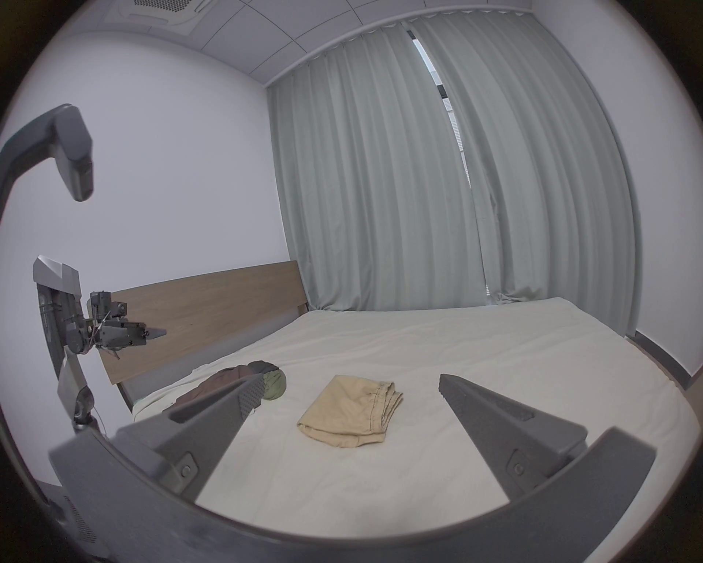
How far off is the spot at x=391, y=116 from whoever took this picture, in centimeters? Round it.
108 cm
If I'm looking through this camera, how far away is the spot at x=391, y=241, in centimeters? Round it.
131 cm
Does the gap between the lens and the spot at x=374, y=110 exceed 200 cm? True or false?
False
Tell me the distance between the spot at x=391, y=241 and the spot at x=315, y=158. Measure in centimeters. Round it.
94 cm
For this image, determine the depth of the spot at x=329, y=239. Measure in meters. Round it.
1.51 m
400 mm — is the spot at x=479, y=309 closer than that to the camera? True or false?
False
